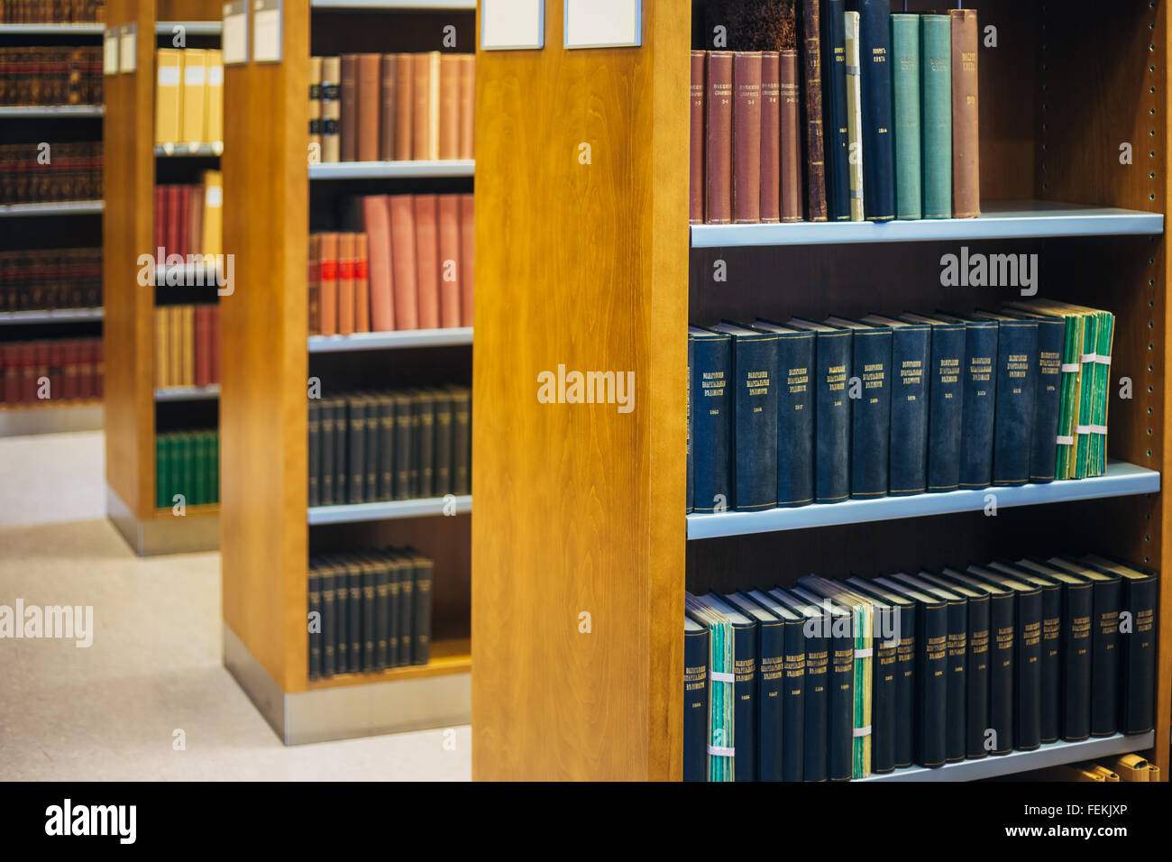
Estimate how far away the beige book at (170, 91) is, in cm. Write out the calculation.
Edge pixels: (170, 48), (167, 143)
Real span ≈ 33.3 cm
Span in pixels = √((170 - 167)² + (143 - 48)²) = 95 px
Focal length ≈ 1420 px
Distance from the camera = focal length · real span / span in pixels = 1420 · 33.3 / 95 = 497.7 cm
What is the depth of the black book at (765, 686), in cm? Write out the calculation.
Edge pixels: (746, 596), (778, 781)
Real span ≈ 29.1 cm
Span in pixels = √((778 - 746)² + (781 - 596)²) = 188 px
Distance from the camera = focal length · real span / span in pixels = 1420 · 29.1 / 188 = 219.8 cm
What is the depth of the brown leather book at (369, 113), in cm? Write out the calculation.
Edge pixels: (369, 54), (367, 161)
Real span ≈ 26.9 cm
Span in pixels = √((369 - 367)² + (161 - 54)²) = 107 px
Distance from the camera = focal length · real span / span in pixels = 1420 · 26.9 / 107 = 357.0 cm
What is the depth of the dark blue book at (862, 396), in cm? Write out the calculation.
Edge pixels: (858, 321), (882, 497)
Real span ≈ 27.6 cm
Span in pixels = √((882 - 858)² + (497 - 321)²) = 178 px
Distance from the camera = focal length · real span / span in pixels = 1420 · 27.6 / 178 = 220.2 cm
